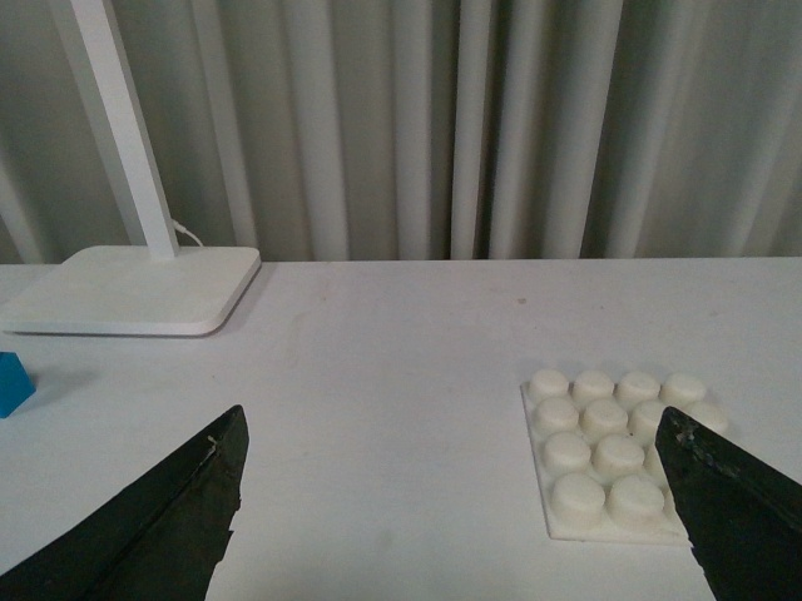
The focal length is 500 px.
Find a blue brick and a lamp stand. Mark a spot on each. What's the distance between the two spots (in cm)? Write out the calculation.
Blue brick: at (10, 382), depth ≈ 35.5 cm
Lamp stand: at (132, 288), depth ≈ 48.3 cm
Gap across the image ≈ 7.5 cm
Depth gap = 48.3 − 35.5 = 12.8 cm
Distance = √(gap across the image² + depth gap²) = √(7.5² + 12.8²) = 14.8 cm
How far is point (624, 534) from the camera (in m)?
0.275
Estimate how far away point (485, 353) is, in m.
0.418
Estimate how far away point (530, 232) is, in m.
0.596
